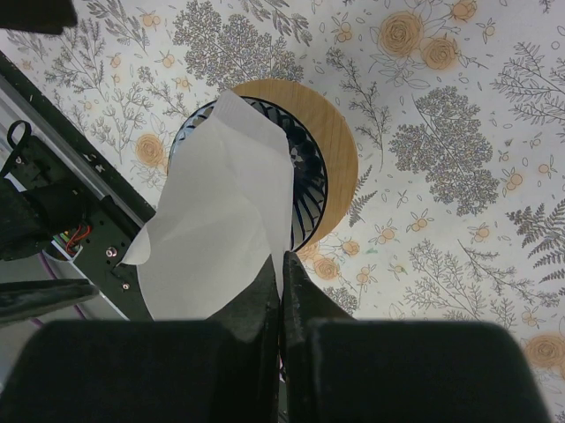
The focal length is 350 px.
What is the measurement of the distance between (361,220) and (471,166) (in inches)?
4.79

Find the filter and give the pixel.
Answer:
[221,238]

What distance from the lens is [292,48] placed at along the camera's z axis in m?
0.348

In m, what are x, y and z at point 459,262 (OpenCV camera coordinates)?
(0.186, 0.050, 0.368)

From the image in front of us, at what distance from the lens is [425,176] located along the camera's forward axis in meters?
0.352

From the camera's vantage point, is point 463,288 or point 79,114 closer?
point 463,288

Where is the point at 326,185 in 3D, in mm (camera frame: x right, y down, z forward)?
(21, -16, 184)

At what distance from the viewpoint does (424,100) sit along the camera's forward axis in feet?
1.093

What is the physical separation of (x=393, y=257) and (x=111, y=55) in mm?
397

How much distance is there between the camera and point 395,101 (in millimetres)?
339

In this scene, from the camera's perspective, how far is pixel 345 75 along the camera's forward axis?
1.128ft

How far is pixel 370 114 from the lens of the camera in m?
0.348

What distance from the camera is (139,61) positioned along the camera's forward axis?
39.1cm

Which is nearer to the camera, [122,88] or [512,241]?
[512,241]

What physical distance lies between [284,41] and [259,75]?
1.65 inches

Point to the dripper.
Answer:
[311, 181]

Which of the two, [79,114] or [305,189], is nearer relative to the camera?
[305,189]

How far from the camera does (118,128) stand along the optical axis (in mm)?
421

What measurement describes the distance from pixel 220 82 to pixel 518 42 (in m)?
0.287
